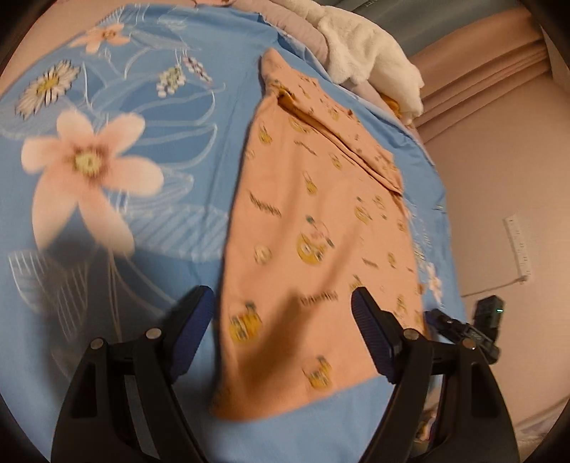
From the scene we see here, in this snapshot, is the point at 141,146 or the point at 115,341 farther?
the point at 141,146

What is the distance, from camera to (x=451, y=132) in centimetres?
122.2

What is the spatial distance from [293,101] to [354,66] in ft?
1.20

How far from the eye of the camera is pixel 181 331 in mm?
72

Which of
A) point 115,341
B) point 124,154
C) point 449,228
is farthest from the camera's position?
point 449,228

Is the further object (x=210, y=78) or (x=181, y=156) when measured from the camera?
(x=210, y=78)

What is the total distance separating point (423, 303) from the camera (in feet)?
1.07

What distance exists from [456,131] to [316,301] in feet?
6.17

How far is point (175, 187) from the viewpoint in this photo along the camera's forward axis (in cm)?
12.0

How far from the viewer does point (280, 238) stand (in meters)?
0.16

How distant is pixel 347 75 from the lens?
1.401ft

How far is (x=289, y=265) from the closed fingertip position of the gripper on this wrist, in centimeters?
2.7

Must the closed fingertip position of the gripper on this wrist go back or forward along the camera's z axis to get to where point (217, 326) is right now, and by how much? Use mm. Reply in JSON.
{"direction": "back", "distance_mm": 24}

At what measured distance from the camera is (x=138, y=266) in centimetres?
9.1

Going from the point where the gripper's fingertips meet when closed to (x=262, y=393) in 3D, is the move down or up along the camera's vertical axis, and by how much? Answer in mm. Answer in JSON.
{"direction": "down", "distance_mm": 57}

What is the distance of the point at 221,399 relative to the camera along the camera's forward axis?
85mm

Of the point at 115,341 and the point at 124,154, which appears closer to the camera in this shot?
the point at 115,341

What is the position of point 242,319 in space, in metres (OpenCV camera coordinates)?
(-0.024, 0.049, 0.115)

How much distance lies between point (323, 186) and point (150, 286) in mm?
188

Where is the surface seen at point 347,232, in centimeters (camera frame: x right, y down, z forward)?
(6.6, -0.1, 22.4)

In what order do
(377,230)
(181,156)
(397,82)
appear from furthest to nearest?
(397,82) → (377,230) → (181,156)

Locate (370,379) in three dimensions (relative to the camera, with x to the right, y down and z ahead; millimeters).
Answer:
(82, 141, 164)

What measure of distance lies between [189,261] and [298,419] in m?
0.13

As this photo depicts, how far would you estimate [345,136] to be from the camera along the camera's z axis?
1.094 ft

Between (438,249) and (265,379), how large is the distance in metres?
0.67

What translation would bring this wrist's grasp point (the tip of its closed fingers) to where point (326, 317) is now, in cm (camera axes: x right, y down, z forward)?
(3.2, 3.0, 2.7)

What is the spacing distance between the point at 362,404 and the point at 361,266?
14.3 cm
